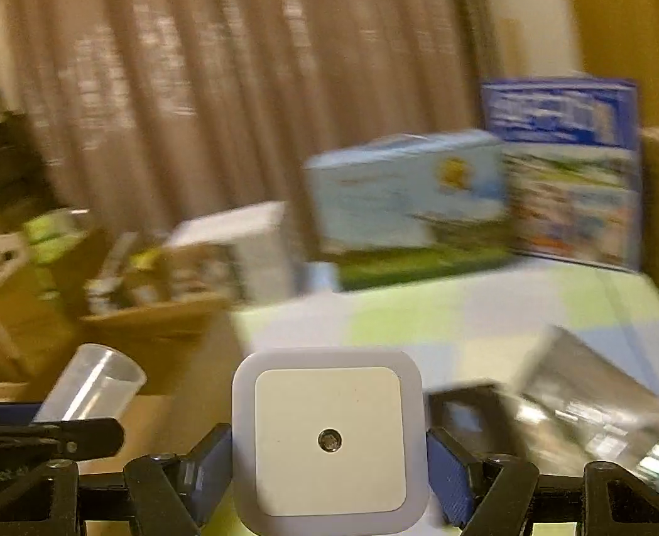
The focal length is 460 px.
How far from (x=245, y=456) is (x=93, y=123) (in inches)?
77.05

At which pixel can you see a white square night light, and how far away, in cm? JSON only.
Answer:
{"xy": [329, 442], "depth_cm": 11.7}

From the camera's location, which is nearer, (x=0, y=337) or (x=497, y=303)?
(x=497, y=303)

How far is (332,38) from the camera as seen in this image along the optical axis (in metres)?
1.466

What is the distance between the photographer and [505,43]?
1141 mm

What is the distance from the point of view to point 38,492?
0.069 m

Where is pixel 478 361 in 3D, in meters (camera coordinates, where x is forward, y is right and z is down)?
(0.512, 0.171, 0.104)

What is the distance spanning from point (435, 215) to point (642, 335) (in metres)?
0.334

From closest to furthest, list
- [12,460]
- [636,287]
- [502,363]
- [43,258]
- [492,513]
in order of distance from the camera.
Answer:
[492,513], [12,460], [502,363], [636,287], [43,258]

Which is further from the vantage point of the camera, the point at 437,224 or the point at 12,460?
the point at 437,224

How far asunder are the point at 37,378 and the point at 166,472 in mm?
457

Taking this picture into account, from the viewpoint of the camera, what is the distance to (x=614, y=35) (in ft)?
1.946

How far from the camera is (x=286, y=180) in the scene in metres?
1.665

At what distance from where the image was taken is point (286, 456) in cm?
11.4

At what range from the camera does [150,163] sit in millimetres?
1732

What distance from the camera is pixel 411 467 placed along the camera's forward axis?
113mm

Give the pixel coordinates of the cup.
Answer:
[93,385]

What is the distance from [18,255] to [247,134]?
36.77 inches

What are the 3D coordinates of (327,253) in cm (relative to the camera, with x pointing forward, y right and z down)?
(72.6, -0.3, -2.3)
